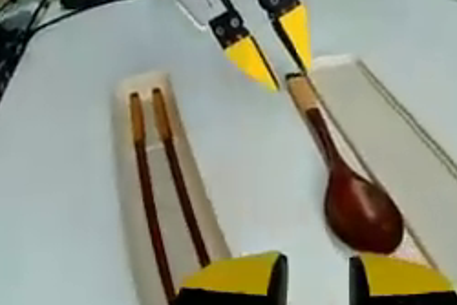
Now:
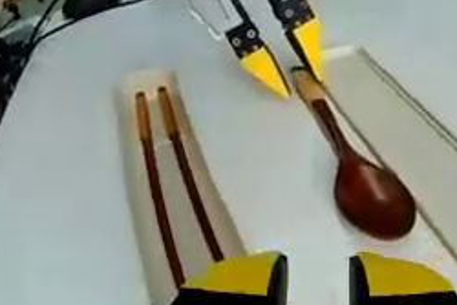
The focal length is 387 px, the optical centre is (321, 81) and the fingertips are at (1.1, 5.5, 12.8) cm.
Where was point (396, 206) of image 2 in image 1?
[385, 223]
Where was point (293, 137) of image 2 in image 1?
[286, 147]
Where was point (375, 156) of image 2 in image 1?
[366, 170]
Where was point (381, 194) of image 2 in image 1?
[370, 210]
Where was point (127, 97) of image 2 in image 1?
[121, 99]
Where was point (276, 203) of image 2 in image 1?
[267, 213]
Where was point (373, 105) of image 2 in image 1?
[368, 118]
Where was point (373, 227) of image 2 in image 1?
[361, 244]
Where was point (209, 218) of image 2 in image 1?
[199, 226]
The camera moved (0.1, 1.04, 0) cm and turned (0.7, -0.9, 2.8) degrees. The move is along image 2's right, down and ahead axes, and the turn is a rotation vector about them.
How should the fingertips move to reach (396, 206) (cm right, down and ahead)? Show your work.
Same point in image 1: (385, 223)
Lens distortion: too large to triangulate
Depth: about 18.7 cm
Right of the camera: about 3.9 cm
Down from the camera: about 6.4 cm
Offset = (right, down, depth) - fingertips = (3.9, 6.4, 18.7) - (1.1, 5.5, 12.8) = (2.8, 0.9, 5.9) cm
Would the fingertips close on that exact spot? no
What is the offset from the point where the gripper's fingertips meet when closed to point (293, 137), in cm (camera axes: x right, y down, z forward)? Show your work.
Same point in image 1: (286, 147)
Lens distortion: small
Without the rotation = (286, 147) rotated by (-0.7, 0.9, -2.8) degrees = (295, 153)
Parallax in y = 153 - 137 = 16 px
Pixels from centre = 153 - 81 = 72 px
Depth = (focal length * move down - pixels from centre * move ahead) / parallax = (387 * 1.04 - 72 * 0) / 16 = (402.48 - 0) / 16 = 402.48 / 16 = 25.2 cm
Right of the camera = (x - centre x) * depth / focal length = (293 - 321) * 25.2 / 387 = -1.8 cm
Down from the camera = (y - centre y) * depth / focal length = (137 - 81) * 25.2 / 387 = 3.6 cm
Offset = (right, down, depth) - fingertips = (-1.8, 3.6, 25.2) - (1.1, 5.5, 12.8) = (-2.9, -1.9, 12.4) cm
Would the fingertips close on that exact spot? no
